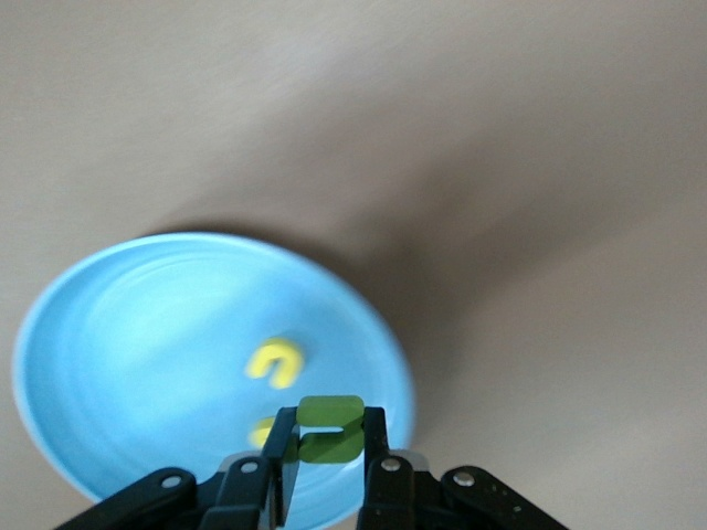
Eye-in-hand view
Question: What's the range from the camera to the round medium-blue plate located at (134, 331)? (Unit: inches) No need to be exact. Digits only.
Answer: 9

Question: Depth of point (415, 488) from the viewer? (Unit: inches) No need to be exact. Digits only.
Answer: 4

Question: Guess how far point (316, 39) is from the lens. (Unit: inches) No need to be exact. Digits only.
Answer: 7

Question: Tell me the distance from the viewpoint to point (605, 494). (Unit: inches) No need to be exact. Digits only.
Answer: 11

